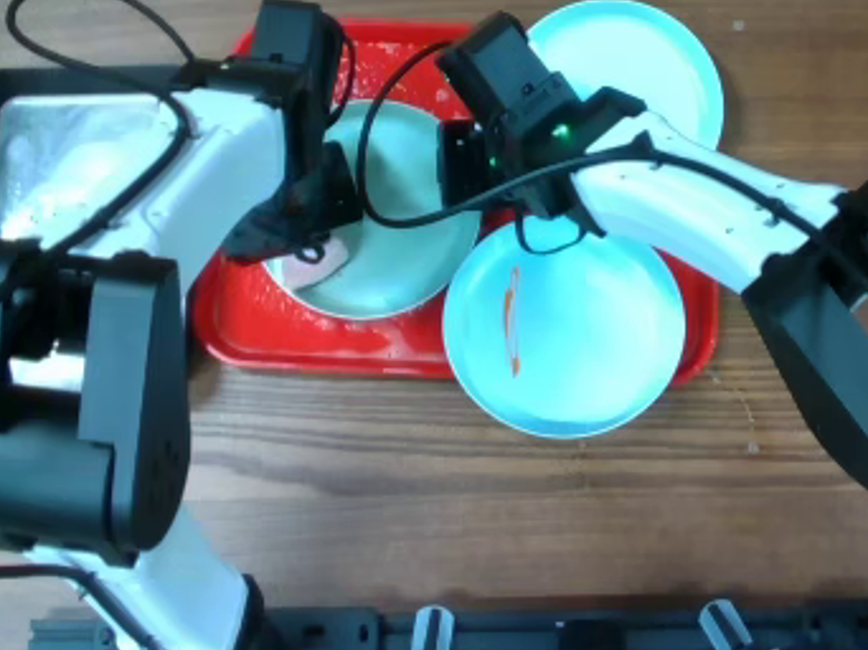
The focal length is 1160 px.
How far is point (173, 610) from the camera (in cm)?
59.7
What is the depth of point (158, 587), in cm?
57.0
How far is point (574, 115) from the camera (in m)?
0.696
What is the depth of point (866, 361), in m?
0.501
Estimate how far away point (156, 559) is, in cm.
55.4
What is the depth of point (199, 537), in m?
0.619
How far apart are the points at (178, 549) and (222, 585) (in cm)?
8.4
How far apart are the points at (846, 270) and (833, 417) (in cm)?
6.9
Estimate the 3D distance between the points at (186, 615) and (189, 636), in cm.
2.2
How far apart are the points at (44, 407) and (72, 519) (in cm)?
4.7
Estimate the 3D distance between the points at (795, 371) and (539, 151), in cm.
23.0
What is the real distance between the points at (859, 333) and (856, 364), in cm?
1.3
